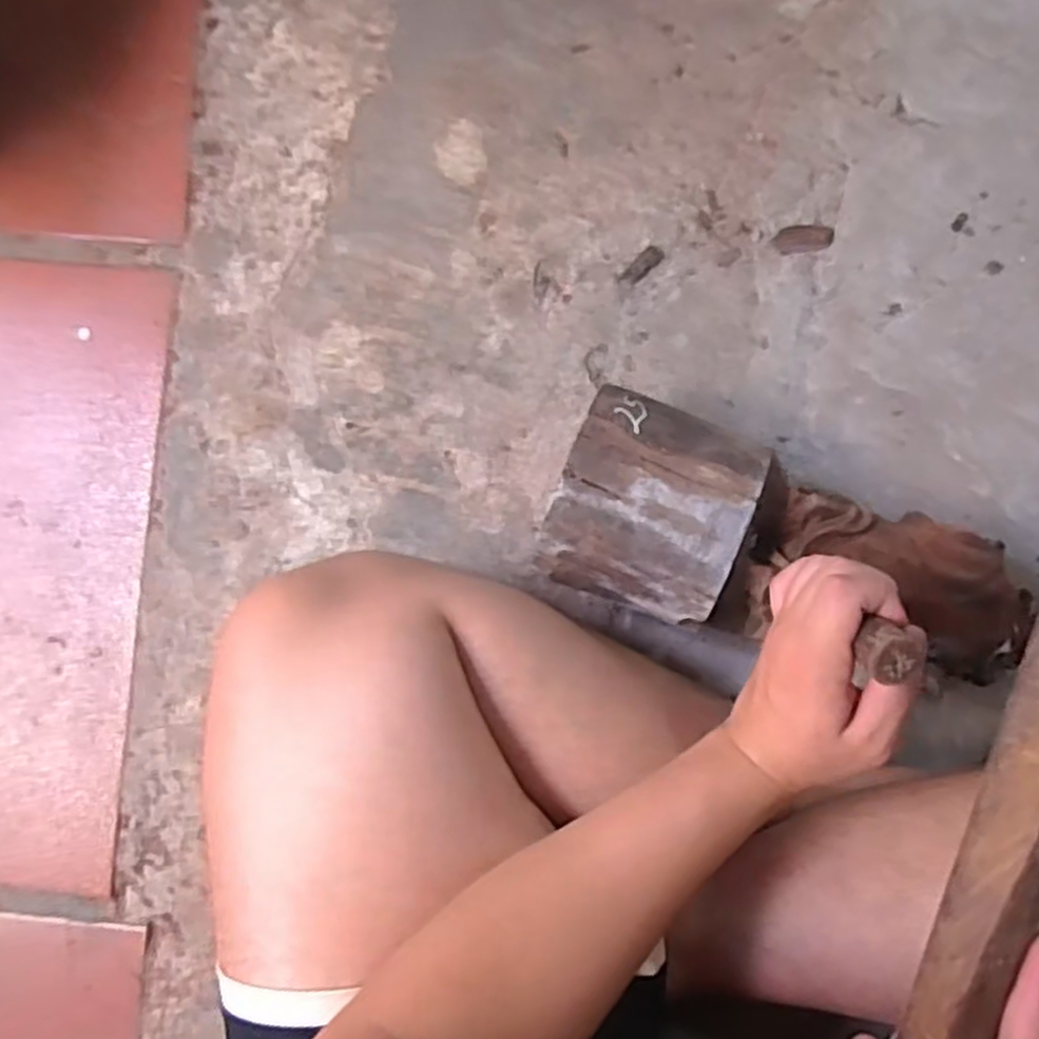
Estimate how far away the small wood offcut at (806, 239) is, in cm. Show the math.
Opposite edges: (770, 242), (834, 236)
Physical size ≈ 4.8 cm
Apparent size = √((834 - 770)² + (242 - 236)²) = 64 px
Focal length ≈ 780 px
Distance from the camera = focal length · physical size / apparent size = 780 · 4.8 / 64 = 58.5 cm
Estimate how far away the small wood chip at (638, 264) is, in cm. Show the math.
Opposite edges: (620, 283), (660, 247)
Physical size ≈ 4.1 cm
Apparent size = √((660 - 620)² + (283 - 247)²) = 54 px
Distance from the camera = focal length · physical size / apparent size = 780 · 4.1 / 54 = 59.2 cm
